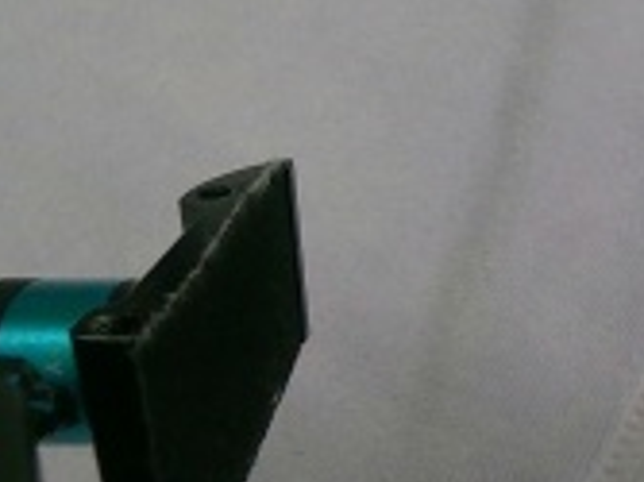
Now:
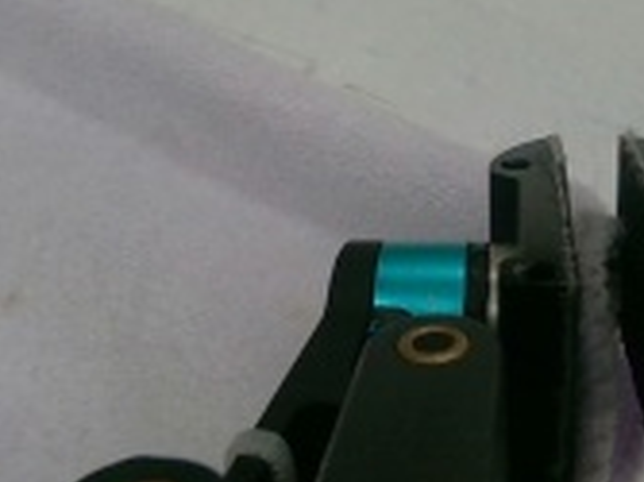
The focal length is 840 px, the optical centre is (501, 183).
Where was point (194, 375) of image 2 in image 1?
[385, 160]
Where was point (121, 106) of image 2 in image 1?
out of view
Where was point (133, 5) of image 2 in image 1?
out of view
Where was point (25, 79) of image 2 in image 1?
out of view
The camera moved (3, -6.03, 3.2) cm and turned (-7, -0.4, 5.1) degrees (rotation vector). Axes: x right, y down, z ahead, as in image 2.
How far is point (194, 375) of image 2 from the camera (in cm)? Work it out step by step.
In image 1: (385, 160)
Lens distortion: small
With the camera's turn undone = (385, 160) rotated by (7, 0.4, -5.1) degrees = (384, 67)
Disparity in y = 67 − 375 = -308 px
Pixels from centre = 67 − 183 = -116 px
Depth = (focal length × move down − pixels from centre × move ahead) / disparity = (840 × (-6.03) − (-116) × 3.2) / (-308) = (-5065.2 − (-371.2)) / (-308) = -4694 / (-308) = 15.2 cm
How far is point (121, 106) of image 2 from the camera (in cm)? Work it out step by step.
In image 1: out of view, so can't triangulate
Depth by eye ≈ 18.8 cm
